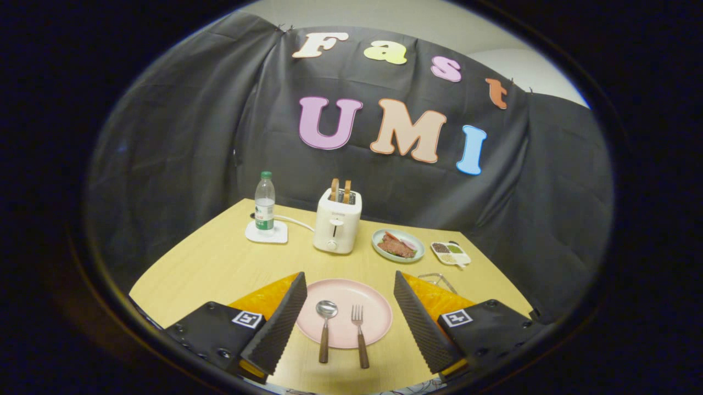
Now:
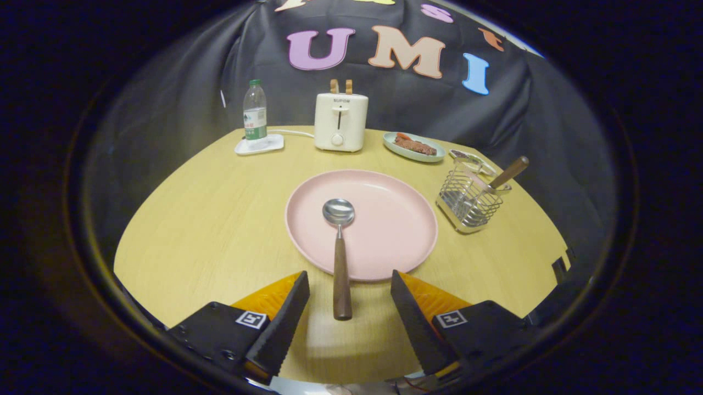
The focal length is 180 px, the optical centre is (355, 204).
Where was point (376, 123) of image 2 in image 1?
[370, 213]
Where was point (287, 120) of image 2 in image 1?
[292, 200]
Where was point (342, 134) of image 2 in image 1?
[336, 241]
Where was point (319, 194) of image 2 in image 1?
[314, 297]
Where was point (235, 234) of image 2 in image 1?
hidden
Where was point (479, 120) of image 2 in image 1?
[467, 203]
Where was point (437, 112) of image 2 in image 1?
[427, 200]
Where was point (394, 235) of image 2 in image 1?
[363, 330]
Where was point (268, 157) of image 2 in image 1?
[274, 249]
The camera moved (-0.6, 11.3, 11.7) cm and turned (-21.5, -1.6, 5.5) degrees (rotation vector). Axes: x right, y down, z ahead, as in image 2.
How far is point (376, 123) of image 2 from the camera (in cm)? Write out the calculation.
In image 1: (370, 213)
Lens distortion: too large to triangulate
Estimated depth ≈ 73.4 cm
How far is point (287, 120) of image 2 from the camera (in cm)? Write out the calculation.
In image 1: (292, 200)
Lens distortion: too large to triangulate
Estimated depth ≈ 70.9 cm
